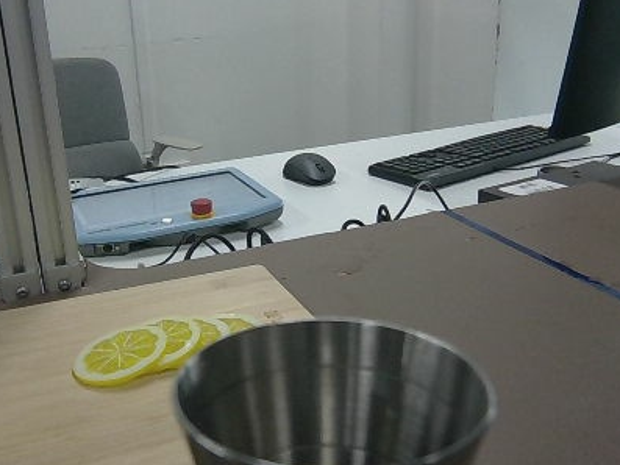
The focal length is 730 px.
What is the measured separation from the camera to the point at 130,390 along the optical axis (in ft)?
1.36

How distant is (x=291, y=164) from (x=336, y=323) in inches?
44.48

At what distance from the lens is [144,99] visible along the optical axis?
2.51 metres

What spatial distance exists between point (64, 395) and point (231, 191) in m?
0.69

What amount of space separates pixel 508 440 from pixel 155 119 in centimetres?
231.5

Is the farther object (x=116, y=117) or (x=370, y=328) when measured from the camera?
(x=116, y=117)

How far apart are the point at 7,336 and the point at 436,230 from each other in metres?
0.40

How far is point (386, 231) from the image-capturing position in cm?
70.3

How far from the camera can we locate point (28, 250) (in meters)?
0.55

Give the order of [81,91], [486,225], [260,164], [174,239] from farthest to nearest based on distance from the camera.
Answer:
[81,91] → [260,164] → [174,239] → [486,225]

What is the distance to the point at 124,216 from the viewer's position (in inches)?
39.16

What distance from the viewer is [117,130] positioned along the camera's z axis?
2.12 metres

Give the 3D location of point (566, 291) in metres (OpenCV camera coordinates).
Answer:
(0.197, 0.045, 0.573)

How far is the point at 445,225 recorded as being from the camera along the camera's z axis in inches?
28.27

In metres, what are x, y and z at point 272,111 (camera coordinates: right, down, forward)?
(-0.143, -0.460, 2.758)

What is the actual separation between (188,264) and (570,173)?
0.60 meters

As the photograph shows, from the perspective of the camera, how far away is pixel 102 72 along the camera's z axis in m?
2.05

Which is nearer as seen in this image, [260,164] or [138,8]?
[260,164]

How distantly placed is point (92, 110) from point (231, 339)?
2056 millimetres

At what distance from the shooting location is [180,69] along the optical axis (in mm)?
2540

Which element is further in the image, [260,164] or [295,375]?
[260,164]

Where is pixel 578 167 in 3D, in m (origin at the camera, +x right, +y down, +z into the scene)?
(0.373, -0.090, 1.037)

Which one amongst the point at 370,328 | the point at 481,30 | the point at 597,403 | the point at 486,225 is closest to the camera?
the point at 370,328
